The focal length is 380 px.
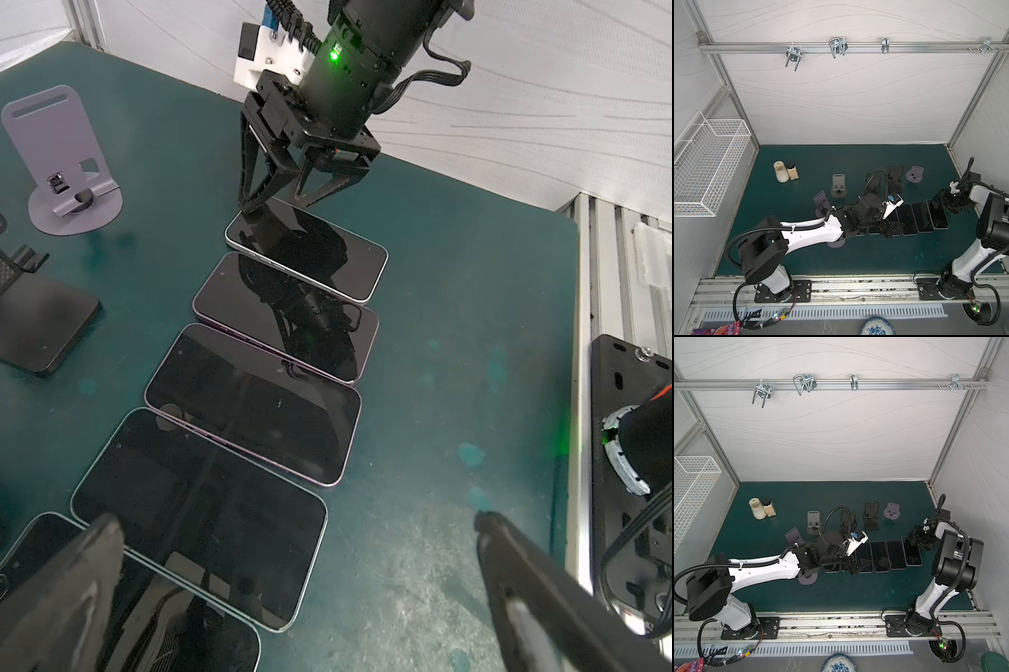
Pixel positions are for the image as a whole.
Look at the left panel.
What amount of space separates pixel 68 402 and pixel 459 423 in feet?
0.930

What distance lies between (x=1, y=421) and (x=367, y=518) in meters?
0.250

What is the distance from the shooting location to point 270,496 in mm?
240

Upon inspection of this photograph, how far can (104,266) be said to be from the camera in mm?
309

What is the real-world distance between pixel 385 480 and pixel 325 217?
0.244m

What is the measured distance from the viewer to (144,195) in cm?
35.9

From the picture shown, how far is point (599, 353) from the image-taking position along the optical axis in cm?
34.2

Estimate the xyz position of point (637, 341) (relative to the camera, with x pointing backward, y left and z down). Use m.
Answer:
(-0.369, -0.268, 0.003)

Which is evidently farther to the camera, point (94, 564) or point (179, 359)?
point (179, 359)

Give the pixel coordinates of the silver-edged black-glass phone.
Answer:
(320, 256)

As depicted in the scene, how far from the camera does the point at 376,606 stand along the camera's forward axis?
22.7cm

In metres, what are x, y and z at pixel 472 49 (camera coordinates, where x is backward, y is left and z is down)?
(-0.404, -0.143, -0.284)

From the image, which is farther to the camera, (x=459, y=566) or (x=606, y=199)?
(x=606, y=199)

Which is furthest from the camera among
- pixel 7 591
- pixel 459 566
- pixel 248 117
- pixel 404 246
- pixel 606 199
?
pixel 606 199

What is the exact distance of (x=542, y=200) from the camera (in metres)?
0.501

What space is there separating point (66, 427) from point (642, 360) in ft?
1.481

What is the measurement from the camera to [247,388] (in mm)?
273

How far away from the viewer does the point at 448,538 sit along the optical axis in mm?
253
